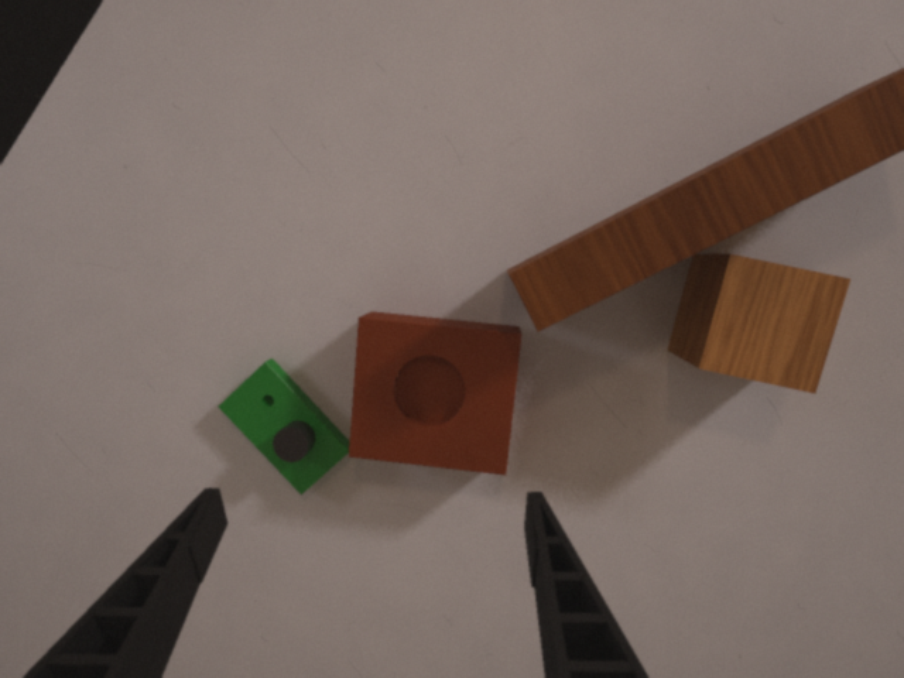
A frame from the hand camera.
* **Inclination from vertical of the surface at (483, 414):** 90°
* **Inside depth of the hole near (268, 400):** 0.6 centimeters
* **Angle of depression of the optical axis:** 81°
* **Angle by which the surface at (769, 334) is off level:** 0°
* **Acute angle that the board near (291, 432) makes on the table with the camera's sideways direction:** 48°
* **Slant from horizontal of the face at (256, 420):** 0°
